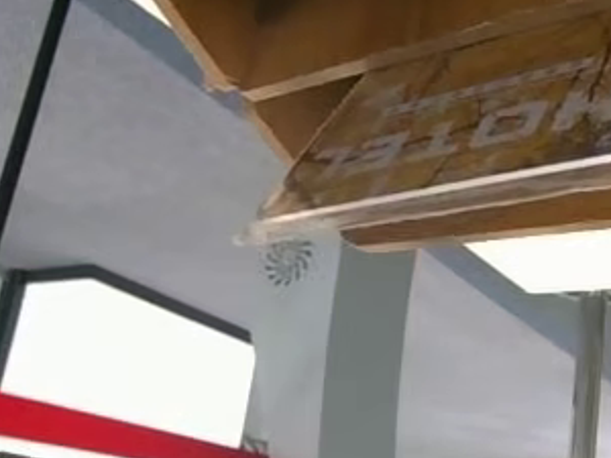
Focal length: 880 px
Prompt: How far is the yellow-printed hotel card at (x=500, y=110) from where the picture was taken? I need it in mm.
Response: 106

Prompt: Check whether the distance from the camera to pixel (x=483, y=45) exceeds 50 millimetres.
Response: Yes.

Prompt: What depth would a depth sensor at the camera report for pixel (x=465, y=45)? I need it in mm.
Response: 126

Prompt: I need to know which is nearer the camera, pixel (x=349, y=198) or pixel (x=418, y=31).
Response: pixel (x=349, y=198)

Prompt: Pixel (x=548, y=27) is how far from the camera? I need it in mm.
Response: 116

